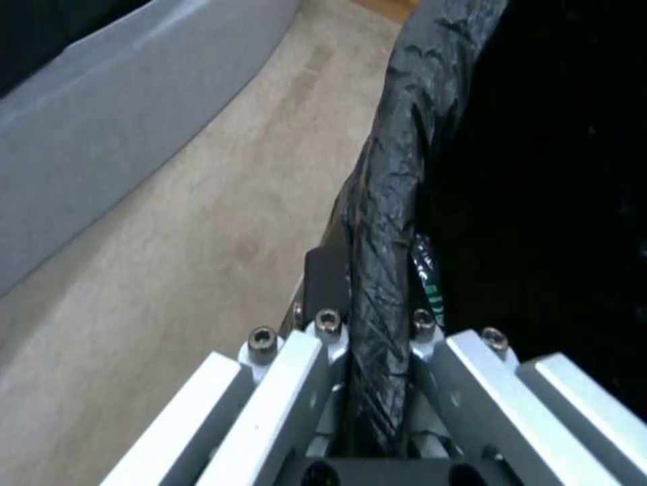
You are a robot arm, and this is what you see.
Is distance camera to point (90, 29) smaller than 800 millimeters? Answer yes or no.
Yes.
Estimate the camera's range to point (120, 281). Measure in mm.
~481 millimeters.
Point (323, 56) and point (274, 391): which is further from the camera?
Point (323, 56).
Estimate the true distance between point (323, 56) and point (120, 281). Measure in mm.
~575 millimeters.
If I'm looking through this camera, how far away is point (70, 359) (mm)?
~425 millimeters.
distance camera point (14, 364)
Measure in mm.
~412 millimeters.
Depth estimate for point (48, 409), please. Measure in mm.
~397 millimeters.
